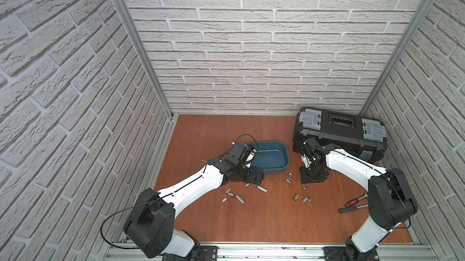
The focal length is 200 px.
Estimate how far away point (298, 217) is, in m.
0.853
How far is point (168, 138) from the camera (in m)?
1.140
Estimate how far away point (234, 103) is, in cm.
120.8
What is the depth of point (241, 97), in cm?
116.5
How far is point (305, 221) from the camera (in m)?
0.847
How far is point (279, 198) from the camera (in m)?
0.903
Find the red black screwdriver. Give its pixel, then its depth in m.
(351, 205), 0.876 m
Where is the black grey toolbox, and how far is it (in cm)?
(358, 134), 91.2 cm
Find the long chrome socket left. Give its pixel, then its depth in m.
(239, 198), 0.897 m
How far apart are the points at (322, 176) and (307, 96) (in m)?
0.525
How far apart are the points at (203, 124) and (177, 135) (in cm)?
15.3
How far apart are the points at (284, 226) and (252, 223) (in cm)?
13.2
